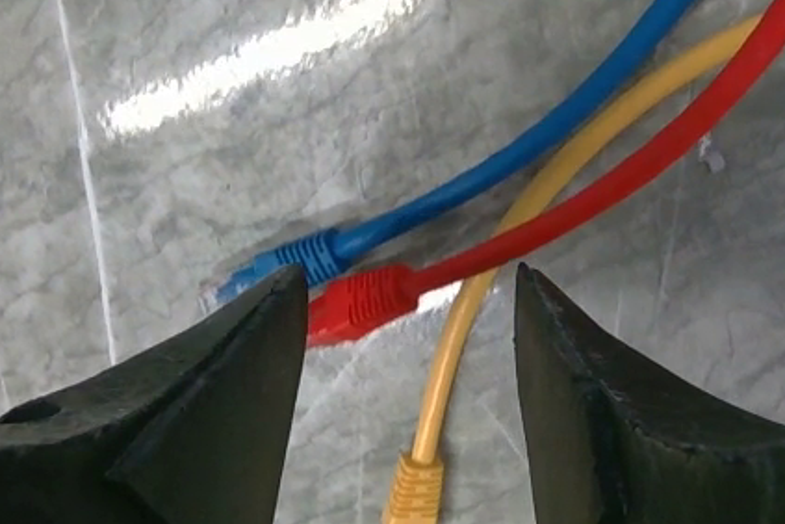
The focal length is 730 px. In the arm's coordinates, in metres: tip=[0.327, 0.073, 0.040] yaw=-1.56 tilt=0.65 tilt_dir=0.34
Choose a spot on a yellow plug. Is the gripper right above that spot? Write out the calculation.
Yellow plug: pixel (412, 506)
Going straight down, the gripper lands at: (422, 264)
Error right in the image ≈ -0.006 m
Error up in the image ≈ -0.071 m
Image right, in the arm's axes = (cos(yaw), sin(yaw)) = (cos(-1.56), sin(-1.56)) = (0.011, -1.000)
Image up, in the arm's axes = (-sin(yaw), cos(yaw)) = (1.000, 0.011)
Move = error right × image right + error up × image up = -0.006 × (0.011, -1.000) + (-0.071) × (1.000, 0.011) = (-0.071, 0.005) m
Target = tip + move = (0.327, 0.073) + (-0.071, 0.005) = (0.256, 0.078) m
Distance to move = √((-0.071)² + 0.005²) = 0.071 m
Lined up (within 0.02 m)? 0.071 ≥ 0.02, so no
